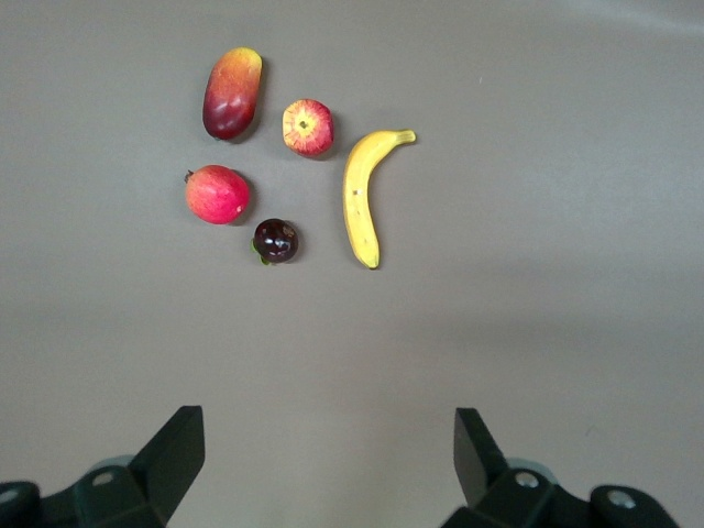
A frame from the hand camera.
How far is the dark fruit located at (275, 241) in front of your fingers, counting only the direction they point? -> 40.6cm.
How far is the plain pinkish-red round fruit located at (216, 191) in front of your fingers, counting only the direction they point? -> 39.0cm.
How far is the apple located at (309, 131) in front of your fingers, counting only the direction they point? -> 38.5cm.
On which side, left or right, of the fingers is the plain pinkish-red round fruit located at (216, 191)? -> Left.
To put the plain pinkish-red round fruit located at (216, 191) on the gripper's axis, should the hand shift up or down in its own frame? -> Up.
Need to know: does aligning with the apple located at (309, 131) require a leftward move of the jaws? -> Yes.
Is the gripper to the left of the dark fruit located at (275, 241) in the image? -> No.
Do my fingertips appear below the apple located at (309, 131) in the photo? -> Yes.
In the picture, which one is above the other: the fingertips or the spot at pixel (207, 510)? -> The fingertips.
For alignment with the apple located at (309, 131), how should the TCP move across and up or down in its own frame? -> Left: 4.8cm, up: 20.0cm.
